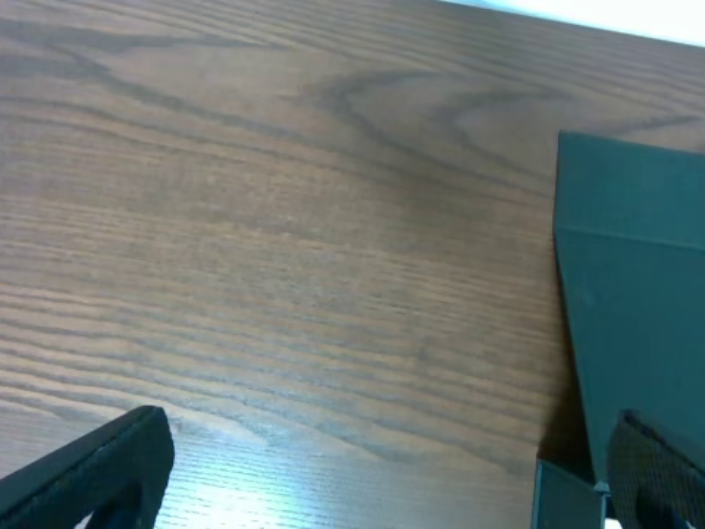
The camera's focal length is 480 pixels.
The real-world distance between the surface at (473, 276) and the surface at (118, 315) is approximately 247 mm.
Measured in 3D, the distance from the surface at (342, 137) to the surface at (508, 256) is 151 mm.
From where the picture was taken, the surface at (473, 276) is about 339 mm away.
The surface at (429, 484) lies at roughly 314 mm from the camera.
